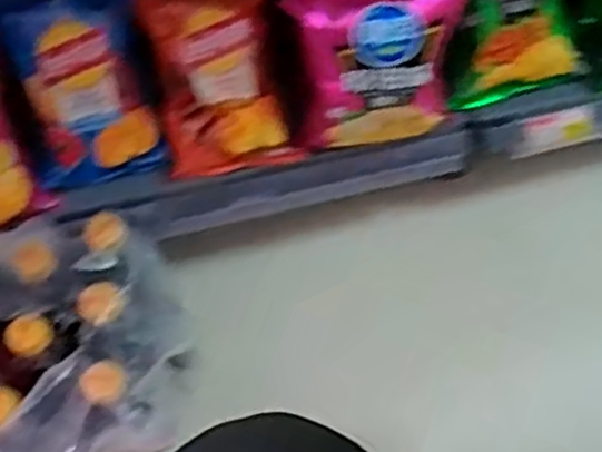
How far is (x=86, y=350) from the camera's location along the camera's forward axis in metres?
0.647

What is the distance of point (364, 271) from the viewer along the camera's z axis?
960 mm

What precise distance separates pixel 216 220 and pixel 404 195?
240 mm

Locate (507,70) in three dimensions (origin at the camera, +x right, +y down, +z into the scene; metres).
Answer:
(0.206, -0.154, 0.791)

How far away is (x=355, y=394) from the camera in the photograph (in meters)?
0.941

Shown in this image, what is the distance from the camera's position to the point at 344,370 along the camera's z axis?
0.946m

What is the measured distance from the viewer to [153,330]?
0.737 m

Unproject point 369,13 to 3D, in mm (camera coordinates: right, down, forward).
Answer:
(57, -176, 661)

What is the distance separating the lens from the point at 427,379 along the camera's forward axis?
0.937 m

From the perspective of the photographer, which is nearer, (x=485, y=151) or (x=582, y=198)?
(x=485, y=151)

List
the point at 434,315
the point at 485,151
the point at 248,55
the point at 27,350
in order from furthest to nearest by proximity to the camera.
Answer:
1. the point at 434,315
2. the point at 485,151
3. the point at 248,55
4. the point at 27,350

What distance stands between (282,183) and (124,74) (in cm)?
19.1

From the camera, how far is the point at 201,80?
744 millimetres

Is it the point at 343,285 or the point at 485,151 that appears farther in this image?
the point at 343,285

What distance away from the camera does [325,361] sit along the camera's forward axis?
0.948 metres

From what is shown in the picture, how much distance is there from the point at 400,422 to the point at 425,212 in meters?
0.246

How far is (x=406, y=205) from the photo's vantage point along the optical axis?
0.951 metres

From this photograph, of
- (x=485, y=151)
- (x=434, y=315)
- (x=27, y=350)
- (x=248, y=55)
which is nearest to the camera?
(x=27, y=350)

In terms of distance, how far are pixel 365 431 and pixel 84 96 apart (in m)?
0.489

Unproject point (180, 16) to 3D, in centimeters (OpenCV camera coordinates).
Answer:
(-11.0, -19.2, 73.3)

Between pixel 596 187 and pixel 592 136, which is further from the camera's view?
pixel 596 187

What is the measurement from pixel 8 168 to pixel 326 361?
422 mm

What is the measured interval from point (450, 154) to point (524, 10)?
156 mm
